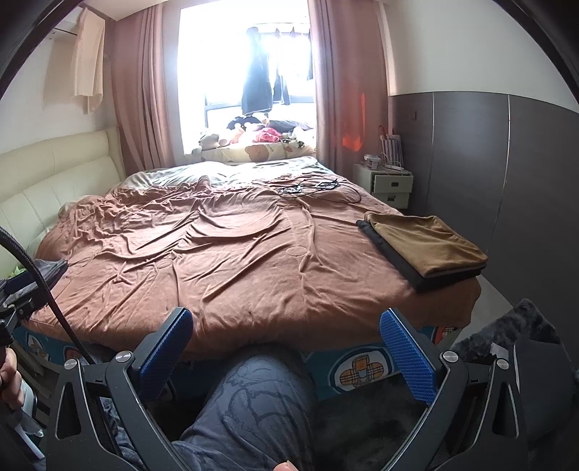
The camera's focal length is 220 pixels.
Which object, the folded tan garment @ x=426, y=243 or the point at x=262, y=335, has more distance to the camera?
Of the folded tan garment @ x=426, y=243 and the point at x=262, y=335, the one sitting further away is the folded tan garment @ x=426, y=243.
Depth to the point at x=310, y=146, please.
The camera sees the point at x=310, y=146 at a depth of 66.4 inches.
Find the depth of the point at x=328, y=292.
Relative to the camera, the point at x=328, y=292 sits at a depth of 16.9 inches.
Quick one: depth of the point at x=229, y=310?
The z-distance from the camera to the point at x=229, y=310 is 15.8 inches.
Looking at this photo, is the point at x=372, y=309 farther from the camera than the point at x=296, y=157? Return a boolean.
False
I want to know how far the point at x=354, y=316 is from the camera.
Along the camera's viewing axis, the point at x=354, y=316 is 15.2 inches out.
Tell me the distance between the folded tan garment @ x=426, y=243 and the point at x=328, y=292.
The vector from the folded tan garment @ x=426, y=243 to the point at x=328, y=292 has a length of 11.7 inches.
